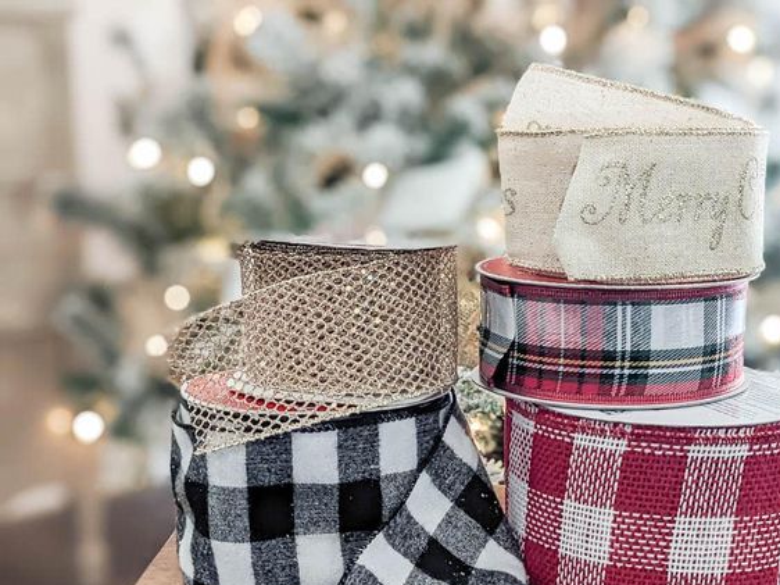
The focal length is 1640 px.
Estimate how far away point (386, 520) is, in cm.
55.1
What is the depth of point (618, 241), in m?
0.532
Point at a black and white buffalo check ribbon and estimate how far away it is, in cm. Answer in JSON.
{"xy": [371, 564], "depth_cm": 54.2}
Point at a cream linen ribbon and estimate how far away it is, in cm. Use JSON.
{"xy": [629, 181], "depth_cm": 52.6}
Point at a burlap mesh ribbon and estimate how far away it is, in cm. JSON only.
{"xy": [317, 338], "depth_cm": 54.3}
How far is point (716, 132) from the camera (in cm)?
52.9
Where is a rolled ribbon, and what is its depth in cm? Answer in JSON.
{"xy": [673, 506], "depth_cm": 53.3}
